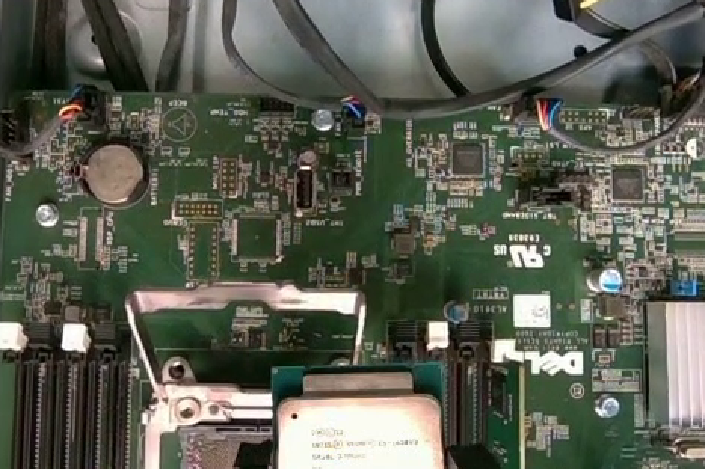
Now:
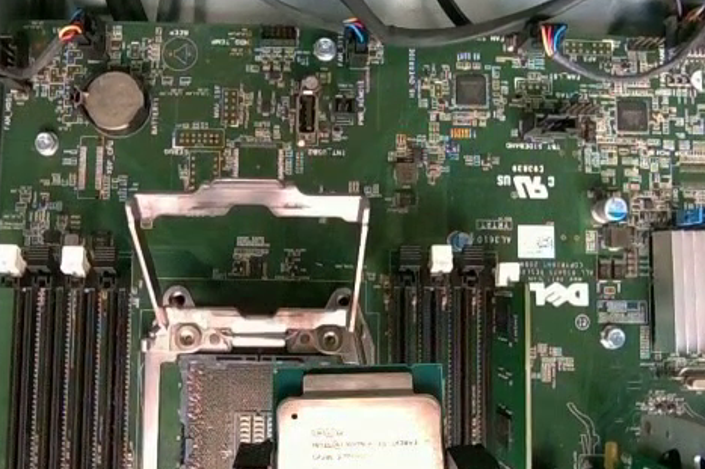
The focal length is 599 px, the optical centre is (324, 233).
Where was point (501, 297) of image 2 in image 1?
[497, 373]
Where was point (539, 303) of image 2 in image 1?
[534, 372]
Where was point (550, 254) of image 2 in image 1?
[545, 323]
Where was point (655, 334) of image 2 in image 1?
[649, 402]
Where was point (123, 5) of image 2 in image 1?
[122, 71]
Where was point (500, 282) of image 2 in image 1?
[495, 358]
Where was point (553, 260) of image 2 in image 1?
[548, 329]
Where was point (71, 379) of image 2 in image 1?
[72, 450]
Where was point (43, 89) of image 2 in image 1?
[43, 160]
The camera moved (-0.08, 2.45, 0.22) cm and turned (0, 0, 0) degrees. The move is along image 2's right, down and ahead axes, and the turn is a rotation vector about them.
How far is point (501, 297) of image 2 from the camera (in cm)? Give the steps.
Same point in image 1: (497, 373)
Lens distortion: small
Corrected for the turn = (497, 373) rotated by (0, 0, 0) degrees = (497, 373)
Shift in y = 373 - 297 = 76 px
Pixels from centre = 373 - 233 = 140 px
Depth = (focal length · move down - pixels from centre · move ahead) / shift = (599 · 2.45 - 140 · 0.22) / 76 = (1467.55 - 30.8) / 76 = 1436.75 / 76 = 18.9 cm
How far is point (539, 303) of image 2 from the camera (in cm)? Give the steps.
Same point in image 1: (534, 372)
Lens distortion: small
Corrected for the turn = (534, 372) rotated by (0, 0, 0) degrees = (534, 372)
Shift in y = 372 - 303 = 69 px
Pixels from centre = 372 - 233 = 139 px
Depth = (focal length · move down - pixels from centre · move ahead) / shift = (599 · 2.45 - 139 · 0.22) / 69 = (1467.55 - 30.58) / 69 = 1436.97 / 69 = 20.8 cm
